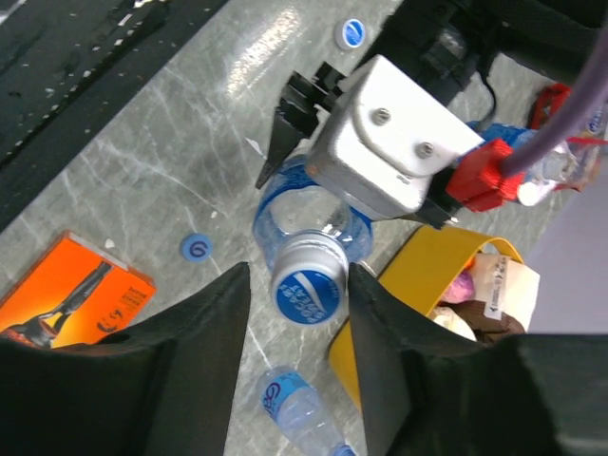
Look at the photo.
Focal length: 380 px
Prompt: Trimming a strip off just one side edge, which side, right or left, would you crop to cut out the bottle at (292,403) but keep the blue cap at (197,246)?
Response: right

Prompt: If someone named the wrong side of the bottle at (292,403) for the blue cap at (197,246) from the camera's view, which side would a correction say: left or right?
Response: left

